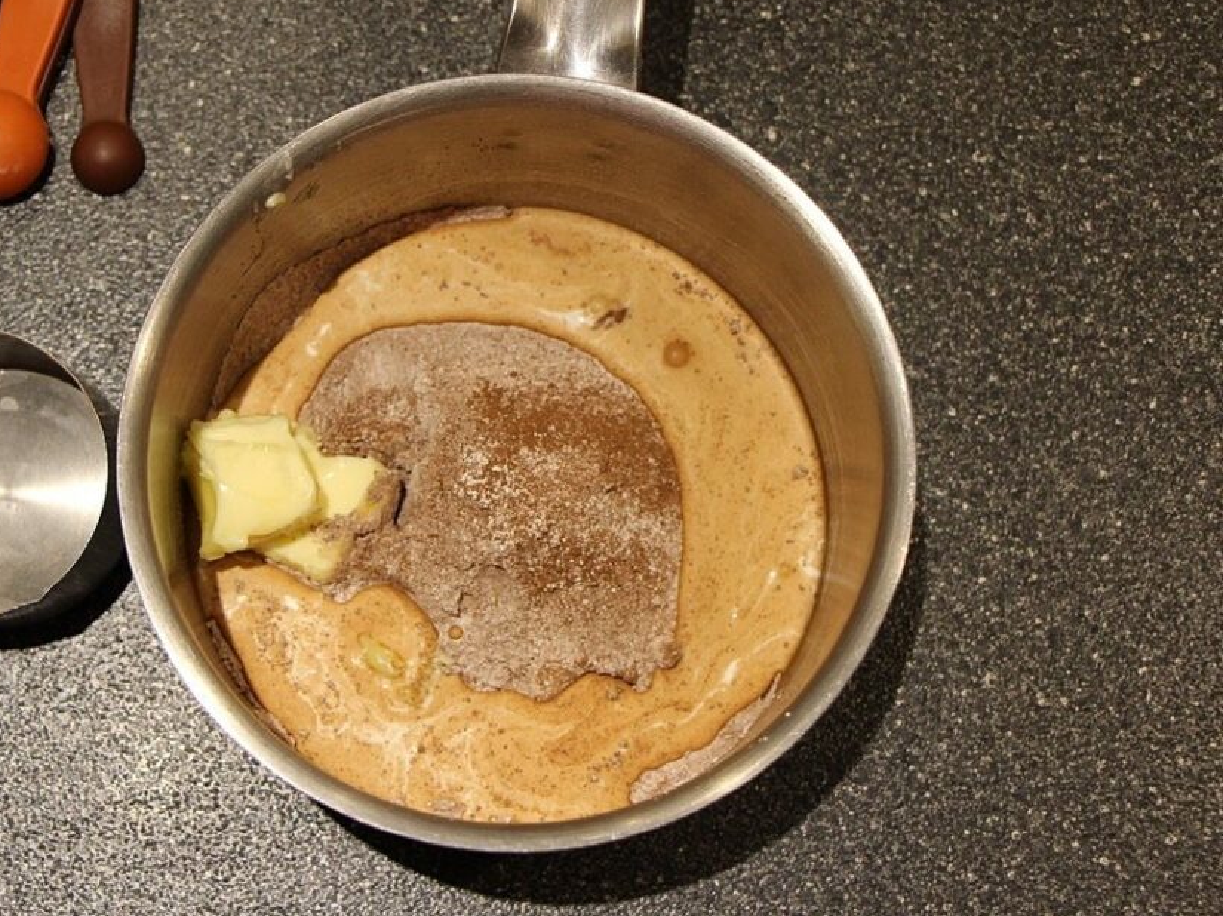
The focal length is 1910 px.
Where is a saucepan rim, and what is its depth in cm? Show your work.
Position in the image: (629, 814)
Opposite edges: (125, 420), (907, 516)
Apparent size = √((907 − 125)² + (516 − 420)²) = 788 px
Real size ≈ 16.3 cm
Depth = focal length × real size ÷ apparent size = 1910 × 16.3 ÷ 788 = 39.5 cm
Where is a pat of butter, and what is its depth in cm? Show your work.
Position in the image: (274, 492)
Opposite edges: (186, 451), (352, 535)
Apparent size = √((352 − 186)² + (535 − 451)²) = 186 px
Real size ≈ 4.2 cm
Depth = focal length × real size ÷ apparent size = 1910 × 4.2 ÷ 186 = 43.1 cm
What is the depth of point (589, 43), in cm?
41.8
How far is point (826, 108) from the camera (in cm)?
48.1
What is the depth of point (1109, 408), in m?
0.48
